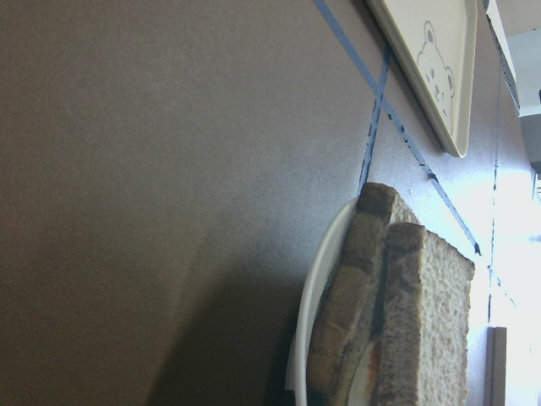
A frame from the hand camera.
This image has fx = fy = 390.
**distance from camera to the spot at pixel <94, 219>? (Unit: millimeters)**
123mm

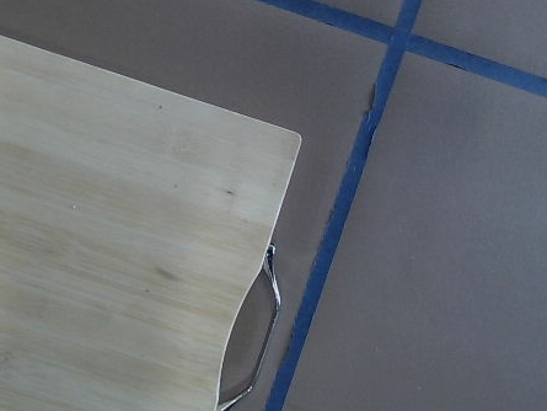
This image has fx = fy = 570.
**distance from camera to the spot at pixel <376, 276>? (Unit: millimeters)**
342mm

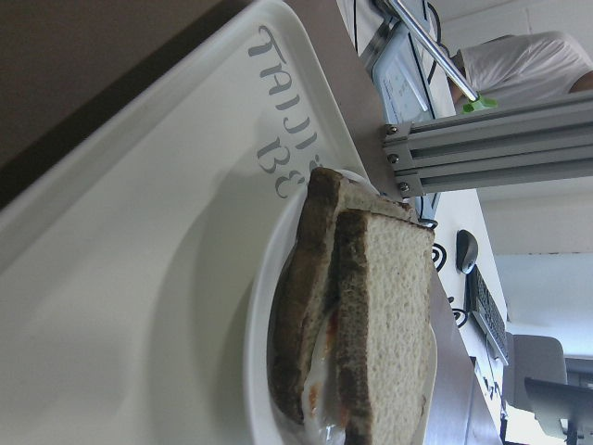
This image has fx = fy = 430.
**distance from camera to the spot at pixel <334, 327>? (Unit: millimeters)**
218mm

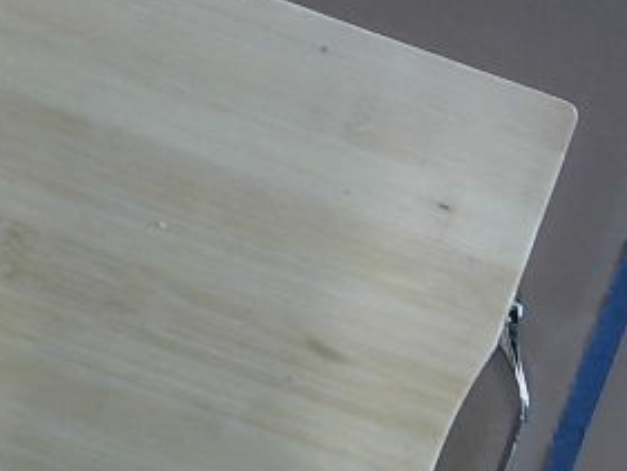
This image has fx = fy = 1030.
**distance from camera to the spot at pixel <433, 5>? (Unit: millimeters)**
329mm

